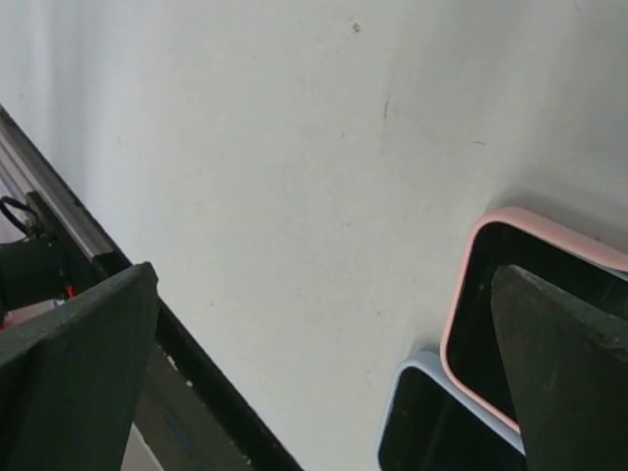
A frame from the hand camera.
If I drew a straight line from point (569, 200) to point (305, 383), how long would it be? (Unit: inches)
7.5 in
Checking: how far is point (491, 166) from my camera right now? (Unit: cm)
20.3 cm
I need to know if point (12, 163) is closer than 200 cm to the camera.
yes
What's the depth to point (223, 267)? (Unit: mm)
369 mm
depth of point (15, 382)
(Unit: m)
0.084 m
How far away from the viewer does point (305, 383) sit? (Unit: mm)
326 mm
